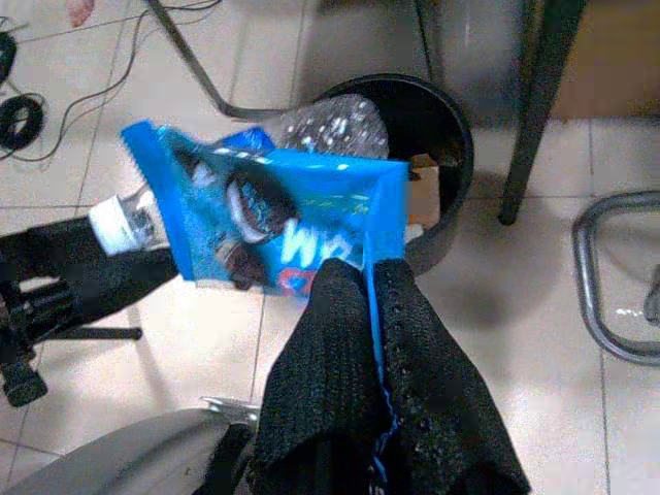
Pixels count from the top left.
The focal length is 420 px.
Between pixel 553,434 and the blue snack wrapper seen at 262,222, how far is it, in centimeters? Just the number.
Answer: 66
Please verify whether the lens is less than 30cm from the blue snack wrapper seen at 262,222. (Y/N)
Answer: Y
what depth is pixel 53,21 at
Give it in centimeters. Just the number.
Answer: 123
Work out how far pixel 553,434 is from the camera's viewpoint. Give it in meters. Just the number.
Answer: 0.62
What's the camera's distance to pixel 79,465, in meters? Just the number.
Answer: 0.28
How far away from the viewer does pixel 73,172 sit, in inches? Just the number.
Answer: 41
